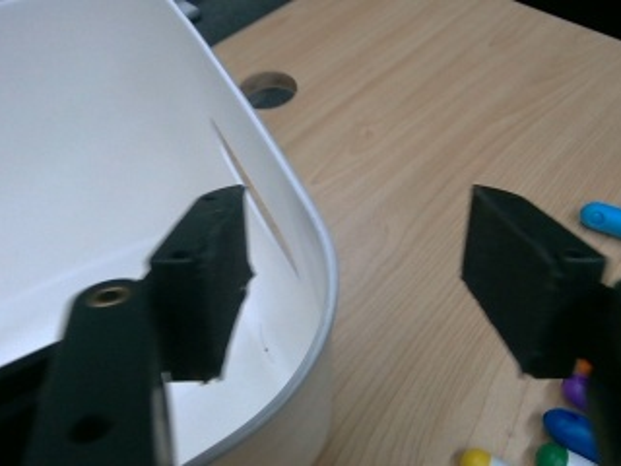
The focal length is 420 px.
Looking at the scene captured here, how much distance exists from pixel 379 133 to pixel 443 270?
0.120m

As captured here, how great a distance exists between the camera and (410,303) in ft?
0.779

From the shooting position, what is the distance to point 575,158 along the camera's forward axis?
28.8 cm

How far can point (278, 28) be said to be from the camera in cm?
39.5

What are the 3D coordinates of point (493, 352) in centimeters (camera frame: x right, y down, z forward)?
(9.8, 6.4, 21.9)

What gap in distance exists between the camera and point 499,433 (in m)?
0.197

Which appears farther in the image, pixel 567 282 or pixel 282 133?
pixel 282 133

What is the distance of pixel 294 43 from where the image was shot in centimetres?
38.0

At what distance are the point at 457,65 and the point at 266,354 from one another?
0.932 feet

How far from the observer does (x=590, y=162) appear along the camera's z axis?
28.5 centimetres

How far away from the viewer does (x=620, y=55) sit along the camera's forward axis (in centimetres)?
34.5

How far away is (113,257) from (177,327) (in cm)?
18.8

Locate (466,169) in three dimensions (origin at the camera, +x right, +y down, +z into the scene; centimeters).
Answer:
(10.9, -4.4, 28.8)

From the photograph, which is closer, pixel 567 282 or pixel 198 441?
pixel 567 282

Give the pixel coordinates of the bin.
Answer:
(66, 175)

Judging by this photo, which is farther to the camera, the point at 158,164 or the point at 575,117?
the point at 575,117

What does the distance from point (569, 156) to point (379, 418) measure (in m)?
0.225

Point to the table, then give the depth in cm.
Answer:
(268, 88), 35.1 cm

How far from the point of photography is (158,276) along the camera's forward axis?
0.254 ft
